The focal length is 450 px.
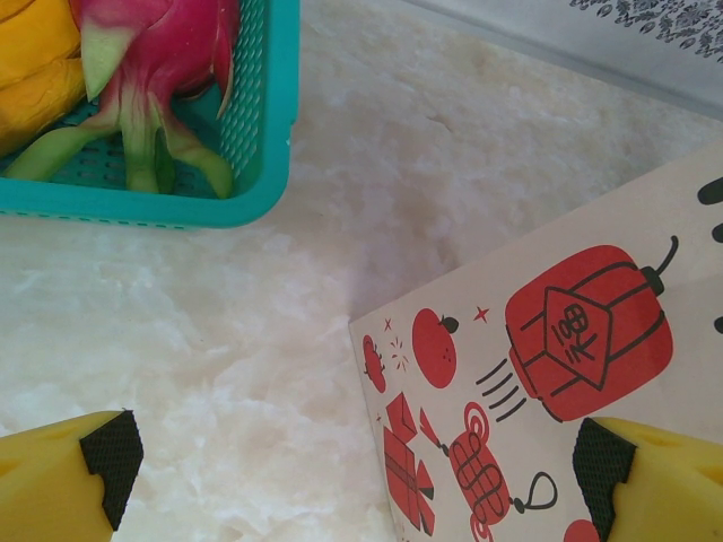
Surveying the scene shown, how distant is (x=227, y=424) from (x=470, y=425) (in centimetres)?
15.3

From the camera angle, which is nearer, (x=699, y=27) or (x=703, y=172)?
(x=703, y=172)

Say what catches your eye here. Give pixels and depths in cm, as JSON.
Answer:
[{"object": "basket", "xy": [266, 136], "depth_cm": 22.1}, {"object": "paper bag", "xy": [542, 373], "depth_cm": 15.5}, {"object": "table", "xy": [226, 339], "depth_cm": 28.9}]

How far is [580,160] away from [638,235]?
1.233 ft

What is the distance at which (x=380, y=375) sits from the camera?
0.280 meters

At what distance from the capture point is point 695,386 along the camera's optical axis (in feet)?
0.349

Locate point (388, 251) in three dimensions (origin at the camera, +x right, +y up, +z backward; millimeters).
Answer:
(26, 18, -345)

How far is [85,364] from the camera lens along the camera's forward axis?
26.0cm

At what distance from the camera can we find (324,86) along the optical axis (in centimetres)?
37.0

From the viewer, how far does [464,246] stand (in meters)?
0.369

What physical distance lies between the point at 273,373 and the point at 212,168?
13.4cm

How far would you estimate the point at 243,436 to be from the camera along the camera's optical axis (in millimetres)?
276

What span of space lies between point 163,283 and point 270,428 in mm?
116

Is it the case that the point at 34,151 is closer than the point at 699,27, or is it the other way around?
the point at 34,151

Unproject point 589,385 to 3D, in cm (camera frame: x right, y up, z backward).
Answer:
(7.3, -3.4, -13.6)

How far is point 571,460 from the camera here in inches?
5.86

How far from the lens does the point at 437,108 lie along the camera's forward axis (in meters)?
0.403
